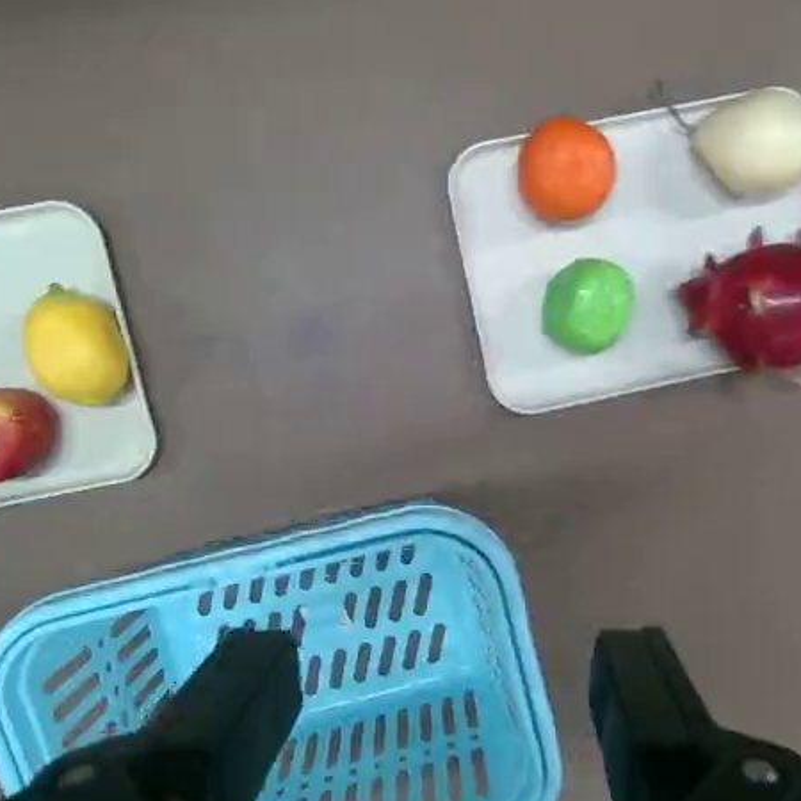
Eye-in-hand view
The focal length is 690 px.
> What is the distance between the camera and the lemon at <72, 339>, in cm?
It's about 48.2 centimetres away.
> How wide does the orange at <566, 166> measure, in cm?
6.9 centimetres, roughly.
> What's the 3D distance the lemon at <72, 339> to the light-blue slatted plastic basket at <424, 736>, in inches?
Roughly 15.6 inches.
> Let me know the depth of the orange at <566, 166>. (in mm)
I'd say 486 millimetres.
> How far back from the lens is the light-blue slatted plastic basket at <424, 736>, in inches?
Somewhere near 21.5 inches.
